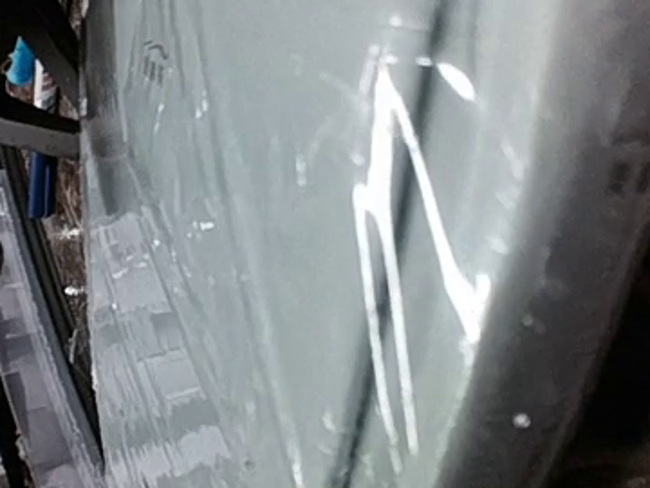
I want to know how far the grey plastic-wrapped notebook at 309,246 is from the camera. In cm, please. 7.8 cm
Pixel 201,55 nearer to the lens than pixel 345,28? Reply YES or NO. NO
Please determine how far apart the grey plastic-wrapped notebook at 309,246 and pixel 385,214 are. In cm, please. 1.6 cm
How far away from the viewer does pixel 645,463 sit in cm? 6.3 cm
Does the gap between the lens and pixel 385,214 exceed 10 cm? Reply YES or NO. NO
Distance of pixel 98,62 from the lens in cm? 16.0 cm
